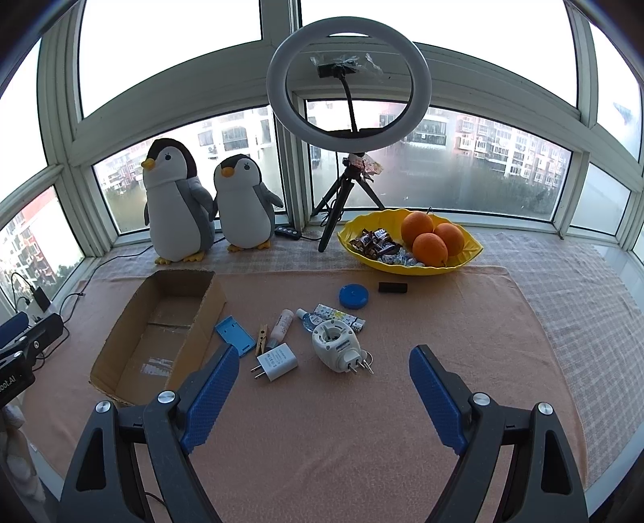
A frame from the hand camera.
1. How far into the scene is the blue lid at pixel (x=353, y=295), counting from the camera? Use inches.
16.2 inches.
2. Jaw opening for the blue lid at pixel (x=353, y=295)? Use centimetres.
5.0 centimetres.
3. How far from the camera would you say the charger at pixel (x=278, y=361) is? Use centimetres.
31.7 centimetres.
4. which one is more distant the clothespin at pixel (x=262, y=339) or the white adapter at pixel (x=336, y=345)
The clothespin.
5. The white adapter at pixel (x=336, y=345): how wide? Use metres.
0.054 metres.
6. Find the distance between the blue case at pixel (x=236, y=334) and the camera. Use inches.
14.7 inches.
